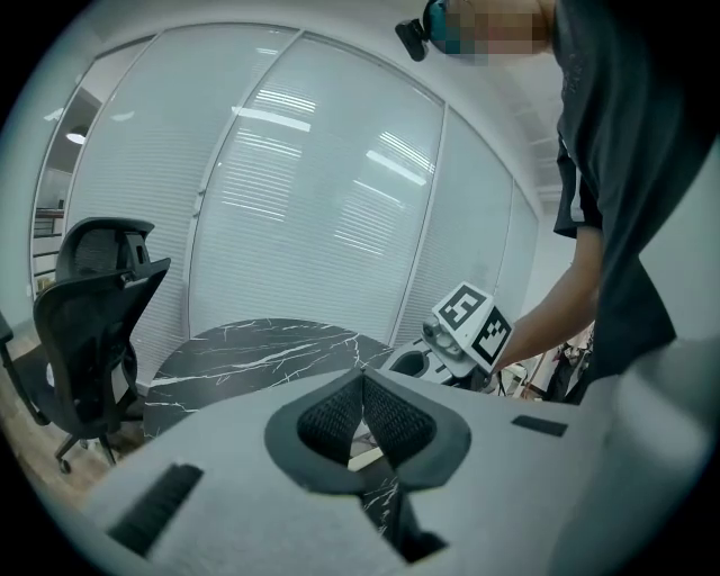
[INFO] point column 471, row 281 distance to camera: 1.108 m
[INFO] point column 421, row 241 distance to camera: 0.874 m
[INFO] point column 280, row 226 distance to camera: 0.634 m
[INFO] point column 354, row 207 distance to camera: 0.722 m
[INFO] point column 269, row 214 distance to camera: 0.608 m
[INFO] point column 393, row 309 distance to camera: 0.913 m
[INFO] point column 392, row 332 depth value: 0.946 m
